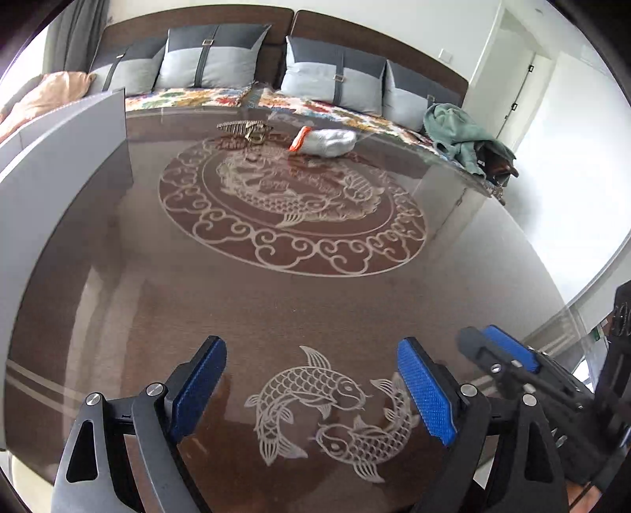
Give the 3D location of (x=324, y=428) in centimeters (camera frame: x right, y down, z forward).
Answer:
(1.0, 9.5, 12.8)

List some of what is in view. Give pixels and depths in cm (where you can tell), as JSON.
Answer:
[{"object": "dark patterned table", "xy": [276, 300], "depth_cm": 17.9}, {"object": "orange cuff", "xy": [300, 139], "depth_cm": 31.1}, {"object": "golden hair clip", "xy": [245, 128], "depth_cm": 33.3}, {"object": "white box", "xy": [59, 166]}, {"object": "green cloth", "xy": [462, 134], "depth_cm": 96.5}]

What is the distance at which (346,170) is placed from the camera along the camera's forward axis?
35.3 cm

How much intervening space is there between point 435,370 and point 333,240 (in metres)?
0.172

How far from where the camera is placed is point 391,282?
0.725ft

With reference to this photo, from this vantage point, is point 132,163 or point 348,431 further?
point 132,163

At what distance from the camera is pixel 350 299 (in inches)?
7.73

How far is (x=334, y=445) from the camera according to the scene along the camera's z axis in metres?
0.122

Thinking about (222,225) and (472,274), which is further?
(472,274)

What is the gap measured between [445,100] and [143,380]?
181.9 centimetres

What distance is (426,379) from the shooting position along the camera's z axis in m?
0.082

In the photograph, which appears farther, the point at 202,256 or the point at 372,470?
the point at 202,256

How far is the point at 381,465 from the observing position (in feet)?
0.382

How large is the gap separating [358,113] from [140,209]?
4.155 feet

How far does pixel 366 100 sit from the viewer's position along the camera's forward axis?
3.413 ft

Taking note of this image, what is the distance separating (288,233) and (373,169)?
251 millimetres

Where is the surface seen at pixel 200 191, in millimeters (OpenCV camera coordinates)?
(-118, -91, 238)

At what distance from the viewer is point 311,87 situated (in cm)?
96.7
